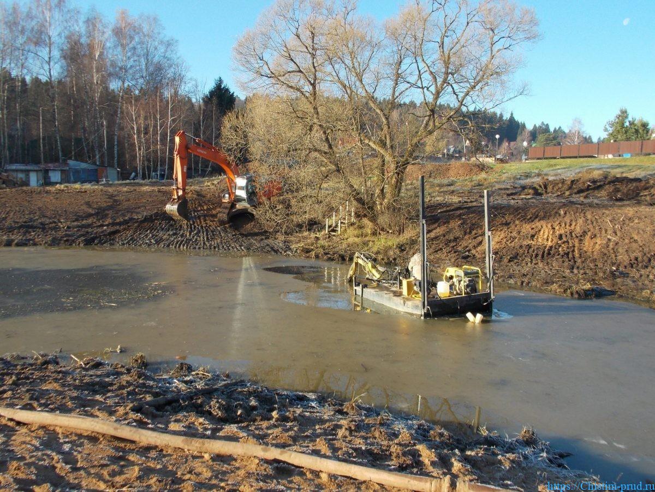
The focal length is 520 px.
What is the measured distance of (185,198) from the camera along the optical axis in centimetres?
2431

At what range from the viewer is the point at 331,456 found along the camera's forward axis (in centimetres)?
461

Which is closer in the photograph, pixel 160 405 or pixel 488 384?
pixel 160 405

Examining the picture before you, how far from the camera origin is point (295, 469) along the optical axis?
429cm

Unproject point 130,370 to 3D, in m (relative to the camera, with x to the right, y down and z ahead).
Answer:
(-2.96, 1.87, 7.79)

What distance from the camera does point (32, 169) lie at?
138 ft

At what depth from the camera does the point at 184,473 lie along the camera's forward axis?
4117 mm

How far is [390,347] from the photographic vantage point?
9.81 metres

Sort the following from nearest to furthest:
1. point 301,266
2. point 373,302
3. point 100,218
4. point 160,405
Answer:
point 160,405
point 373,302
point 301,266
point 100,218

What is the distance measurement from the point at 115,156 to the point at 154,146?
3747 millimetres

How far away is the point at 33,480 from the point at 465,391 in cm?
583

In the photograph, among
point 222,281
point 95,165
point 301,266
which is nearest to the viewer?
point 222,281

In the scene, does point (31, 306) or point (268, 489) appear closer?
point (268, 489)

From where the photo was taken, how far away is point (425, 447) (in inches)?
201

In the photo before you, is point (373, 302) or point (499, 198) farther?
point (499, 198)

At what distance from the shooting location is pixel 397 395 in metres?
7.59

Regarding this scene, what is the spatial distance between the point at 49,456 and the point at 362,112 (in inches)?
791

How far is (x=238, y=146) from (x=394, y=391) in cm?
2153

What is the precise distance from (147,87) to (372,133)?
35.1 meters

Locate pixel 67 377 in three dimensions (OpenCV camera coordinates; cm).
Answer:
(-346, 175, 692)

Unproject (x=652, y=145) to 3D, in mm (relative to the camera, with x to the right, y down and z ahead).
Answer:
(28836, -8934, 46094)

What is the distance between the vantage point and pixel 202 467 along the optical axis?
423 cm

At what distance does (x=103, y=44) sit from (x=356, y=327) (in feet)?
154
